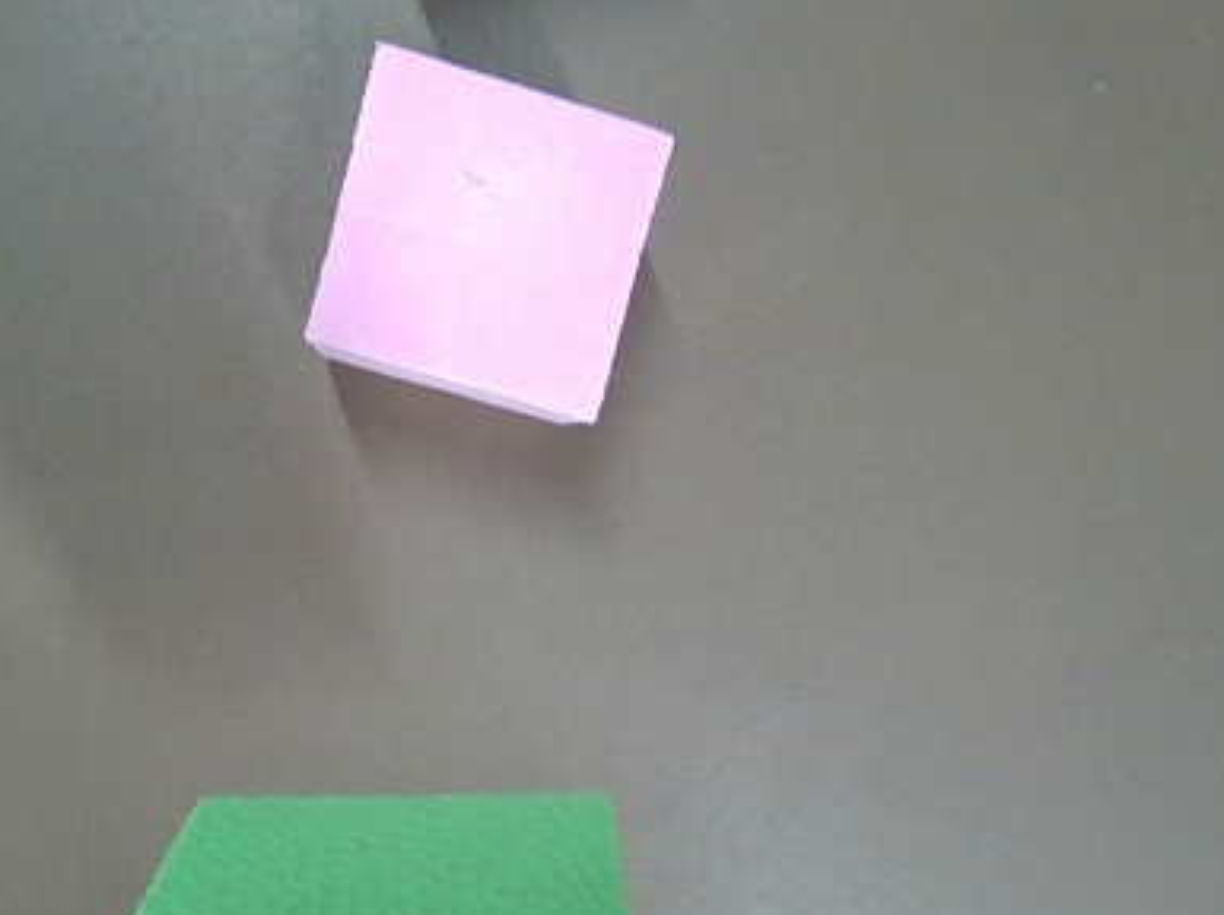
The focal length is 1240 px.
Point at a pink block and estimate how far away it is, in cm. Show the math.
Position in the image: (491, 227)
Opposite edges: (443, 390), (527, 90)
Apparent size = sqrt((527 - 443)^2 + (390 - 90)^2) = 312 px
True size ≈ 6.1 cm
Depth = focal length * true size / apparent size = 1240 * 6.1 / 312 = 24.2 cm
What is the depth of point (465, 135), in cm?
24.5
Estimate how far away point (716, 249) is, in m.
0.308
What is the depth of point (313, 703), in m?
0.324
